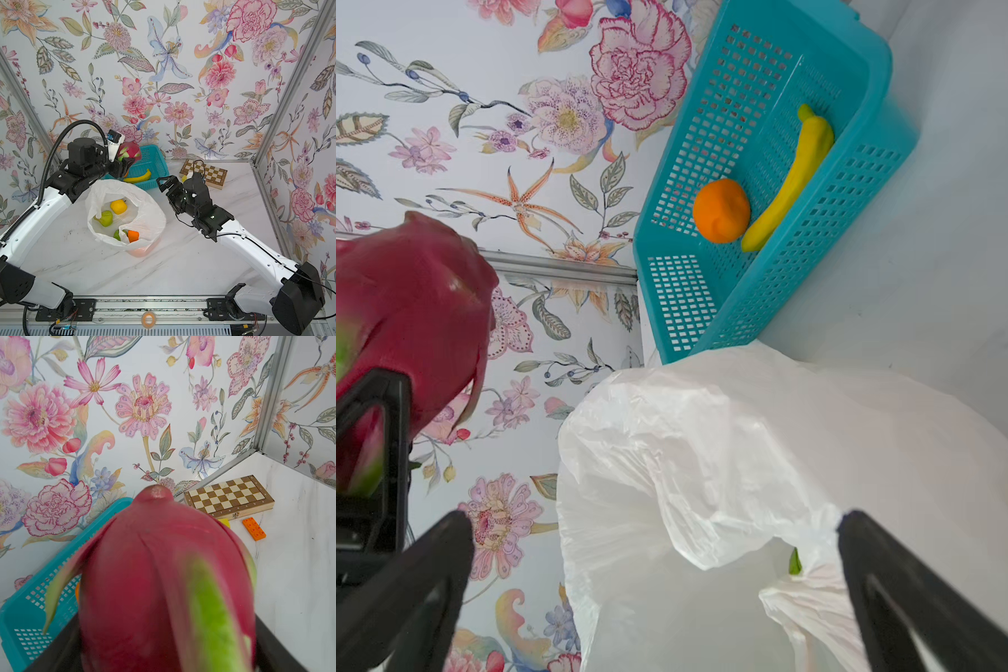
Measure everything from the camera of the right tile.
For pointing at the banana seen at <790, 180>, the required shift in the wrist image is up.
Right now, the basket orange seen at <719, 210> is 0.413 meters from the gripper tips.
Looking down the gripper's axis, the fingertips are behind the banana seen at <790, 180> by 0.342 meters.
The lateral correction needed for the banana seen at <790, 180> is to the right.
